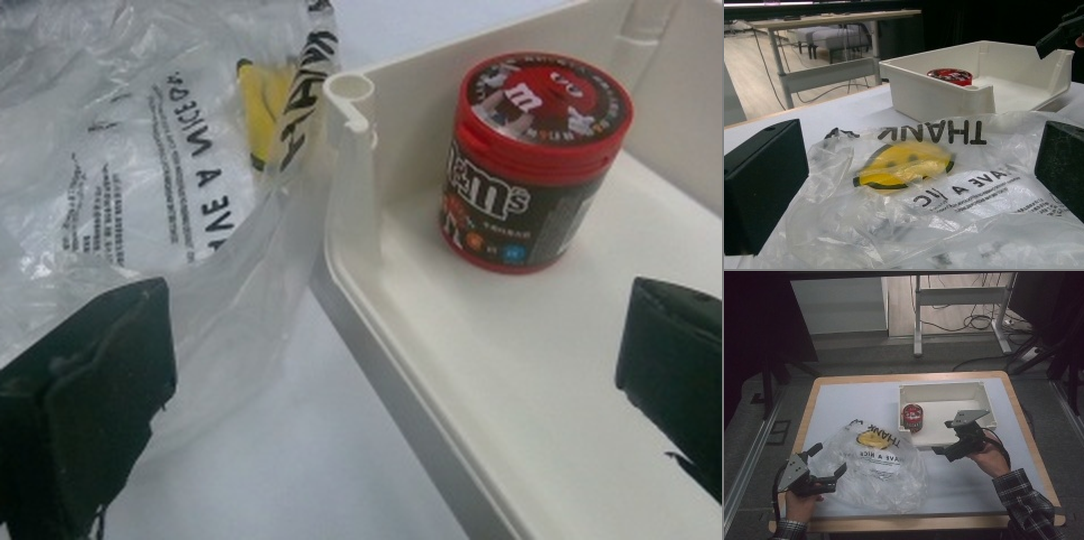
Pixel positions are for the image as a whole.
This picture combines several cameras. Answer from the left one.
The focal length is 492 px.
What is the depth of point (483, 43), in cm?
20.7
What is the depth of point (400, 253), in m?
0.233
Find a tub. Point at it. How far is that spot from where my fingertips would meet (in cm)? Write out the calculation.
Where the fingertips would meet: at (392, 297), depth ≈ 11.2 cm
Tub: at (535, 158), depth ≈ 17.2 cm
Forward = object depth - fingertip depth = 17.2 - 11.2 = 6.0 cm
Right of the fingertips ≈ 5.5 cm
Down from the fingertips ≈ -4.6 cm
Total distance = sqrt(forward^2 + right^2 + down^2) = sqrt(6.0^2 + 5.5^2 + (-4.6)^2) = 9.3 cm
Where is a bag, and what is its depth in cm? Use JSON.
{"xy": [45, 170], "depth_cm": 25.8}
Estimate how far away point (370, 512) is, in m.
0.168
